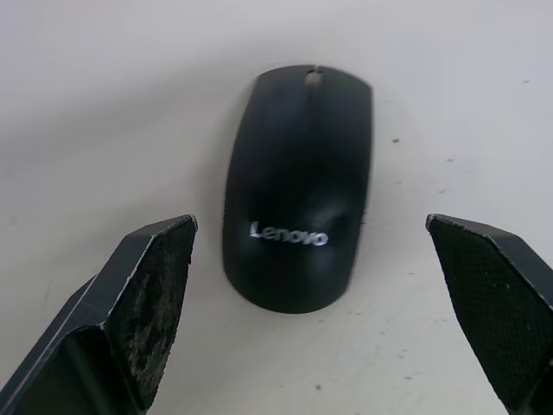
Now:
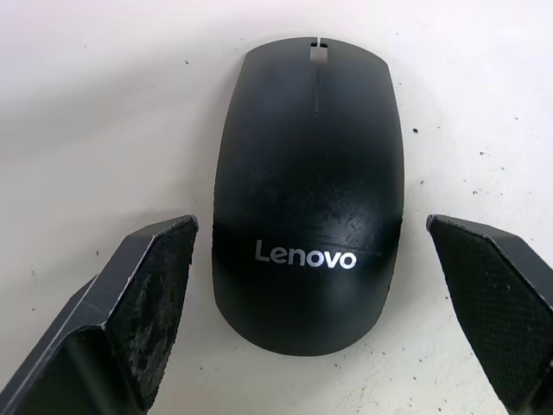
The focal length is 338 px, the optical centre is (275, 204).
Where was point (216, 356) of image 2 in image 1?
[226, 309]
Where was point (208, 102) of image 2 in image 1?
[226, 115]
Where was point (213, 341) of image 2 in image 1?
[224, 297]
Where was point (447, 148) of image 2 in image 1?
[419, 154]
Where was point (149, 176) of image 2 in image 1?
[177, 172]
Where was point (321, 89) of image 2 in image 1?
[314, 105]
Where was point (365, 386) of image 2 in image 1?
[342, 337]
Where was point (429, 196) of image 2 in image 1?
[401, 192]
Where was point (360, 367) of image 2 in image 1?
[339, 323]
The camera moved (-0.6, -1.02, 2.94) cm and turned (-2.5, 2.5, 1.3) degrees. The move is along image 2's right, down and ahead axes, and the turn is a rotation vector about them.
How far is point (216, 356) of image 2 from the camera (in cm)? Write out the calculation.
In image 1: (226, 309)
Lens distortion: small
Corrected for the turn = (226, 309) rotated by (2.5, -2.5, -1.3) degrees = (214, 295)
Parallax in y = 295 - 356 = -61 px
Pixels from centre = 295 - 204 = 91 px
Depth = (focal length * move down - pixels from centre * move ahead) / parallax = (338 * (-1.02) - 91 * 2.94) / (-61) = (-344.76 - 267.54) / (-61) = -612.3 / (-61) = 10.0 cm
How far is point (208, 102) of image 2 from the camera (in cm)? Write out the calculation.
In image 1: (226, 115)
Lens distortion: small
Corrected for the turn = (226, 115) rotated by (2.5, -2.5, -1.3) degrees = (208, 100)
Parallax in y = 100 - 102 = -2 px, too small to triangulate
Depth by eye: about 13.1 cm
